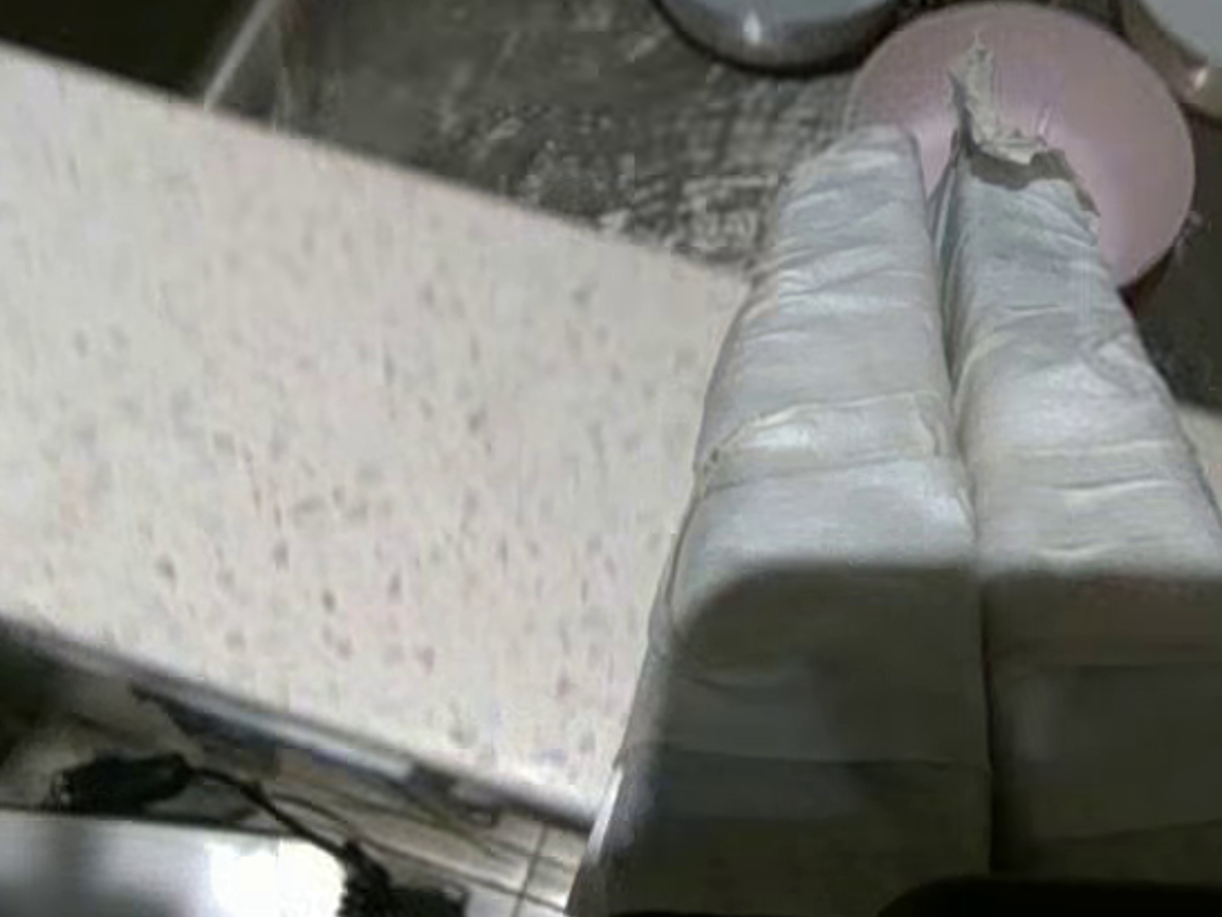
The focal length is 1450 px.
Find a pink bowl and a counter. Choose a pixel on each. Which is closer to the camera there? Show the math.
Pink bowl: at (1079, 108), depth ≈ 54.3 cm
Counter: at (14, 290), depth ≈ 24.9 cm
Comparison: 24.9 < 54.3
Closer: counter
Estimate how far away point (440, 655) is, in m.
0.224
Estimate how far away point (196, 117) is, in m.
0.266
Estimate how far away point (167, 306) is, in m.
0.249
